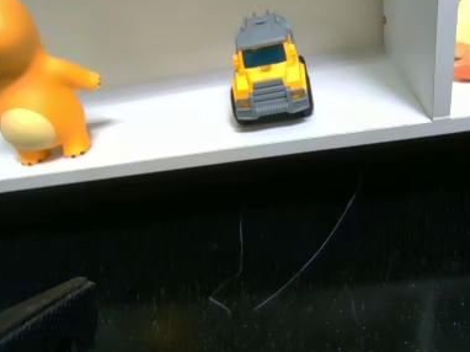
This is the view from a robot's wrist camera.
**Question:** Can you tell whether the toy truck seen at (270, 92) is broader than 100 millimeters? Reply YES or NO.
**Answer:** NO

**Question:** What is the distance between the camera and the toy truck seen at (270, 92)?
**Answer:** Roughly 29.3 centimeters from the viewpoint.

